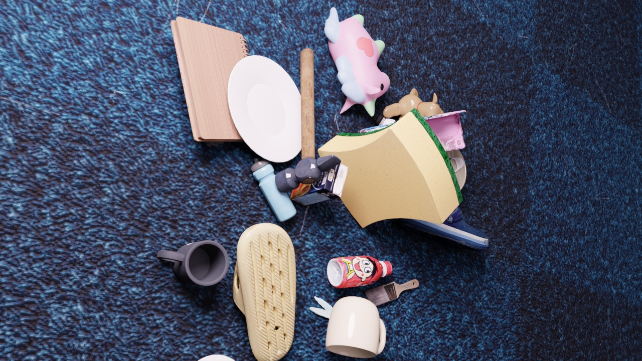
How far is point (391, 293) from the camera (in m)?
0.99
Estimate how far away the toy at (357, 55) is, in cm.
99.2
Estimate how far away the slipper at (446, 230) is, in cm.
105.6
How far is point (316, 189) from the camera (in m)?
0.85
